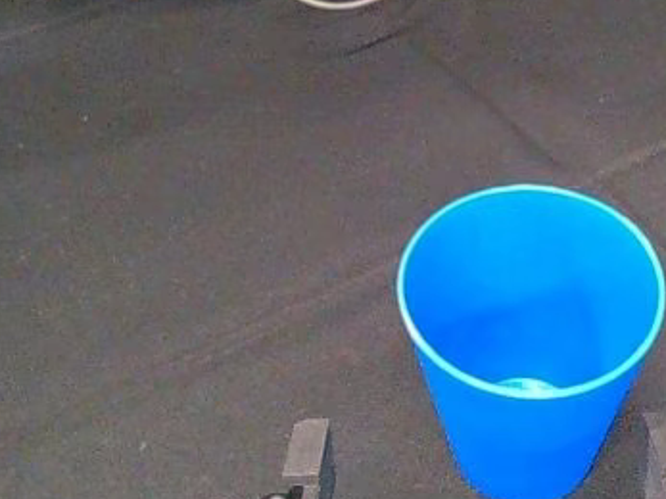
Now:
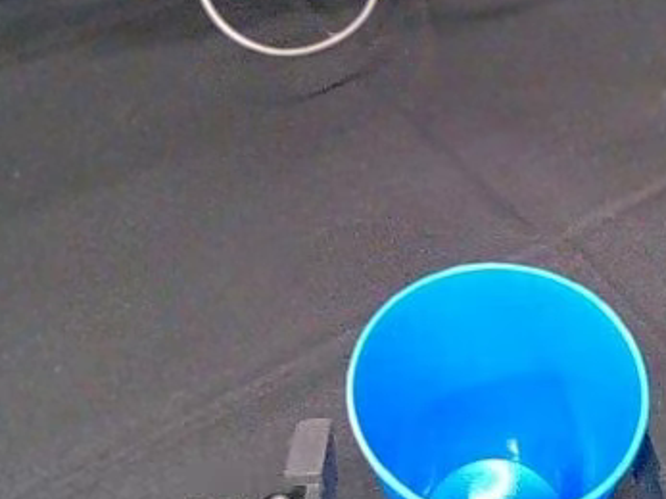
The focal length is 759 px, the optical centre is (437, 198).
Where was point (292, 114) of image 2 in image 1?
[340, 67]
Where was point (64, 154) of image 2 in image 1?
[128, 100]
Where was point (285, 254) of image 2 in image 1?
[335, 190]
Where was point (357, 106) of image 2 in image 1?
[401, 60]
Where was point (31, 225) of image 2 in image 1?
[101, 162]
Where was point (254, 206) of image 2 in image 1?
[305, 148]
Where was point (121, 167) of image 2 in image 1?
[182, 113]
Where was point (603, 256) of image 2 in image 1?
[631, 196]
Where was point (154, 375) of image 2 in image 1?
[218, 292]
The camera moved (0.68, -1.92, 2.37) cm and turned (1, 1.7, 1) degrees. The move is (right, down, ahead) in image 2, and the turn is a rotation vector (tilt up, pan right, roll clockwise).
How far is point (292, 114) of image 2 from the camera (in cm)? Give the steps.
In image 1: (340, 67)
Lens distortion: small
Corrected for the turn = (340, 67) rotated by (-1, -1.7, -1) degrees = (315, 82)
Disparity in y = 82 − 114 = -32 px
Pixels from centre = 82 − 198 = -116 px
Depth = (focal length × move down − pixels from centre × move ahead) ÷ disparity = (759 × (-1.92) − (-116) × 2.37) ÷ (-32) = (-1457.28 − (-274.92)) ÷ (-32) = -1182.36 ÷ (-32) = 36.9 cm
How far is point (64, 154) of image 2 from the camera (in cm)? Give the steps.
In image 1: (128, 100)
Lens distortion: small
Corrected for the turn = (128, 100) rotated by (-1, -1.7, -1) degrees = (101, 118)
Disparity in x = 101 − 64 = 37 px
Pixels from centre = 101 − 437 = -336 px
Depth = (focal length × move right − pixels from centre × move ahead) ÷ disparity = (759 × 0.68 − (-336) × 2.37) ÷ 37 = (516.12 − (-796.32)) ÷ 37 = 1312.44 ÷ 37 = 35.5 cm
